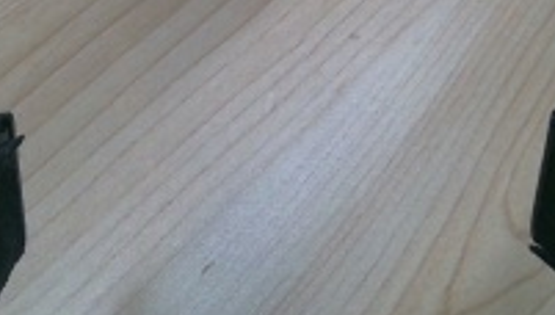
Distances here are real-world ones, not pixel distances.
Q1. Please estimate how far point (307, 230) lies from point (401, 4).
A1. Point (401, 4) lies at a distance from point (307, 230) of about 3.0 inches.

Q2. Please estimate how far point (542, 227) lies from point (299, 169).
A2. Point (299, 169) lies at a distance from point (542, 227) of about 2.8 inches.

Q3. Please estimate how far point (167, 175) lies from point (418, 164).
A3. Point (418, 164) lies at a distance from point (167, 175) of about 2.6 inches.

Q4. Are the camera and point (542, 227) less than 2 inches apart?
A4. No.

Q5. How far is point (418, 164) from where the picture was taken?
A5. Point (418, 164) is at a depth of 6.5 inches.

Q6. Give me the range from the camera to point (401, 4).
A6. The camera's distance to point (401, 4) comes out to 7.2 inches.

